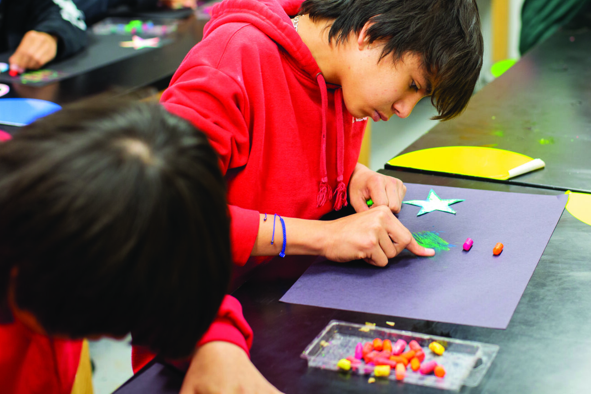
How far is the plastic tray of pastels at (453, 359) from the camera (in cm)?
205.8
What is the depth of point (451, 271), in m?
2.23
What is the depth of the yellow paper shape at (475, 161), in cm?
260.9
